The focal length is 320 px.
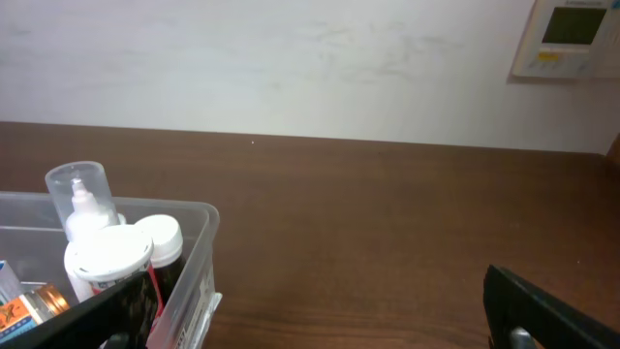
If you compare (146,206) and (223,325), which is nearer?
(146,206)

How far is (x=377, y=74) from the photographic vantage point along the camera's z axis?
575mm

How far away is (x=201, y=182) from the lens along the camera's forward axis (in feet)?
1.530

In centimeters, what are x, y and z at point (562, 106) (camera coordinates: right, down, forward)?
(48.2, -12.7, 58.7)

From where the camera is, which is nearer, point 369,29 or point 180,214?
point 180,214

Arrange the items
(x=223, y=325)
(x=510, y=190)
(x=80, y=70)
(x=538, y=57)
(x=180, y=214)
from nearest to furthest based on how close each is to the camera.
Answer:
(x=180, y=214)
(x=223, y=325)
(x=510, y=190)
(x=538, y=57)
(x=80, y=70)

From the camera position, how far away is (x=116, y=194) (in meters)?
0.433

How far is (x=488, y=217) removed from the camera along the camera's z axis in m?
0.418

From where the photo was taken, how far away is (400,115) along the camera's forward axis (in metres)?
0.609

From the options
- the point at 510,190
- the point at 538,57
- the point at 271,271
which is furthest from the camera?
the point at 538,57

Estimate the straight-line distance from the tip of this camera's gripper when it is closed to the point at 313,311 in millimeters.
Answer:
208

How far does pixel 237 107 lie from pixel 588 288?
57.0cm

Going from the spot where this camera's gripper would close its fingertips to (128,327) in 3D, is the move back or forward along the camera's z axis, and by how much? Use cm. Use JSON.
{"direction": "back", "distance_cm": 1.9}

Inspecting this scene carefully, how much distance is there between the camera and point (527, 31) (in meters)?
0.524

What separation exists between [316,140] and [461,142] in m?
0.293

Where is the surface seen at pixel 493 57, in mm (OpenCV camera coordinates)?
(331, -205, 553)

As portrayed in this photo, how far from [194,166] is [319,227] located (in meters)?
0.246

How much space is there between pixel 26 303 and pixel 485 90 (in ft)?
2.256

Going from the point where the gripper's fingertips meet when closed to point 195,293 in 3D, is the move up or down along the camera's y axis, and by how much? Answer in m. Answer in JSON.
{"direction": "down", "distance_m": 0.043}

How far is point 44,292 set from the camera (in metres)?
0.239

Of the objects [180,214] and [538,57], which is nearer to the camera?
[180,214]

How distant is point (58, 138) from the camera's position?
58.2 centimetres

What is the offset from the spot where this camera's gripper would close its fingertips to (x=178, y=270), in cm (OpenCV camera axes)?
(-8.3, 2.8, 10.8)

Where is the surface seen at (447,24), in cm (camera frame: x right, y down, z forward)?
(23.8, -25.3, 53.1)

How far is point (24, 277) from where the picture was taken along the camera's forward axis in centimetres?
28.8

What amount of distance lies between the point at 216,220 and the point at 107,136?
1.620 ft

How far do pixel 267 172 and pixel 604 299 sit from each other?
1.393 ft
